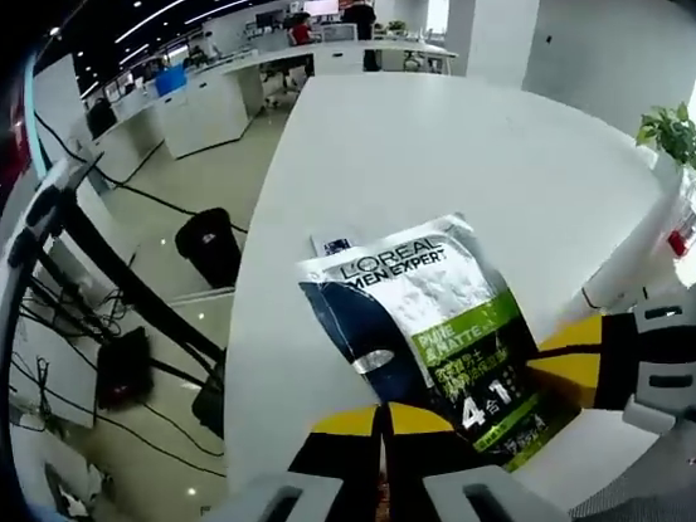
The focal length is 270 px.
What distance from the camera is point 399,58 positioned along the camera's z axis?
3.537 m

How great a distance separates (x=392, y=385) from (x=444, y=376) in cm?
2.7

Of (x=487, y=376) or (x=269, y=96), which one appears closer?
(x=487, y=376)

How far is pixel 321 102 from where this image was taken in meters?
0.570

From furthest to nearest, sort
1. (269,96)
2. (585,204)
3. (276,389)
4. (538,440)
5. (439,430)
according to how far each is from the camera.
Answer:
(269,96), (585,204), (276,389), (538,440), (439,430)

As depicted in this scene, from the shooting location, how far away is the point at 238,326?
21.8 centimetres

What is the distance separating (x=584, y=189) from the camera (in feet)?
1.045

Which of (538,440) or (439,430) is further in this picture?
(538,440)

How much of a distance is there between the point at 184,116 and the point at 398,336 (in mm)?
2762

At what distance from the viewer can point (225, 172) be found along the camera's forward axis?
186.4 centimetres

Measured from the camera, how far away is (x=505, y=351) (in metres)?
0.122

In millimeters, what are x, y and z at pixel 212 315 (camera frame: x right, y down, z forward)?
(-647, 239, 1120)

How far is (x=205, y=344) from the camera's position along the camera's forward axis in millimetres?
494

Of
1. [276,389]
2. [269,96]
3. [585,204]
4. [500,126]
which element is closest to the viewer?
[276,389]

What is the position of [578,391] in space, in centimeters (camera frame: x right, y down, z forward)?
(11.5, 6.5, 8.4)

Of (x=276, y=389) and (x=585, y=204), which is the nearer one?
(x=276, y=389)

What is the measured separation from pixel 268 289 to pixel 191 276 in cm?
128.1

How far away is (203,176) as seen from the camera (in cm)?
188.9

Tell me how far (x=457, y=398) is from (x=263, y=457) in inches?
5.70

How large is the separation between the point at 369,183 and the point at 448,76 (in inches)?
33.02

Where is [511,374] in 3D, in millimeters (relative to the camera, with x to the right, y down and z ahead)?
(89, 62, 116)

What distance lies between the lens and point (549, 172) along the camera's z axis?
34.2 centimetres

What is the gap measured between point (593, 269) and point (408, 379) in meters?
0.286
